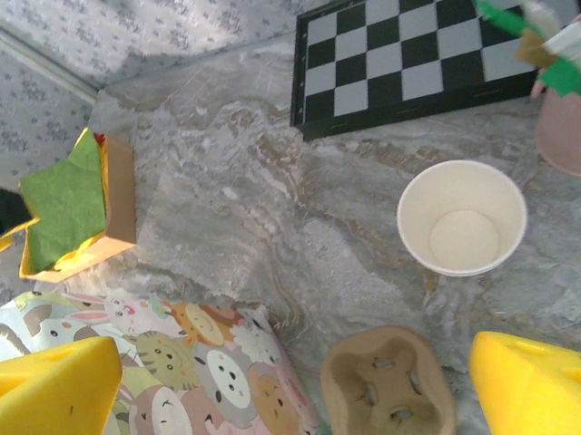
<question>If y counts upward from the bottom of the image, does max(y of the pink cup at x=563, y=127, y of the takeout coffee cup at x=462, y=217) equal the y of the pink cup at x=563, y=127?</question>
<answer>Yes.</answer>
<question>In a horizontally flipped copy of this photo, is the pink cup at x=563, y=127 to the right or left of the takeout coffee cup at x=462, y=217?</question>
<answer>Left.</answer>
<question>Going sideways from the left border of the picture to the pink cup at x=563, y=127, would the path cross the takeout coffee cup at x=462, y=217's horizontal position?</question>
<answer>Yes.</answer>
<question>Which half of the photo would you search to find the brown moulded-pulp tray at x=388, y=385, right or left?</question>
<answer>Right.</answer>
